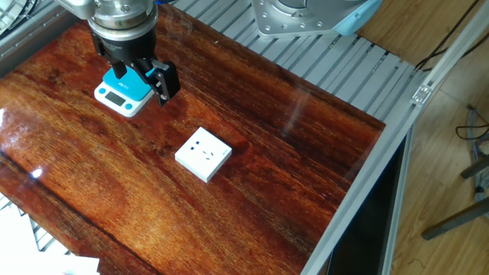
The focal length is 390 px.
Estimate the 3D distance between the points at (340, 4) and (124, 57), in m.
0.533
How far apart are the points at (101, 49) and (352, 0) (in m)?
0.533
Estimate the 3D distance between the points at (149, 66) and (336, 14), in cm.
51.1
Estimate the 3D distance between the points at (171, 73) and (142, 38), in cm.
6.7
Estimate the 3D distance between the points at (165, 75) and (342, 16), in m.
0.505
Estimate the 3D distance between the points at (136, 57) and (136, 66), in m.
0.032
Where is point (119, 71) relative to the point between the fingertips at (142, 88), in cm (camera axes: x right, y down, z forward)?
-3.8, -2.8, -0.3
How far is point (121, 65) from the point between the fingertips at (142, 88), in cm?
5.0
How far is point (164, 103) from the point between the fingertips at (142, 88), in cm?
5.6
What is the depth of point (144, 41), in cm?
51.5
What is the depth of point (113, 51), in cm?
52.0
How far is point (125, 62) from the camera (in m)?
0.585
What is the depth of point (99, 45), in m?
0.598
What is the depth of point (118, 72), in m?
0.642
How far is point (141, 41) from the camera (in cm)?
50.9
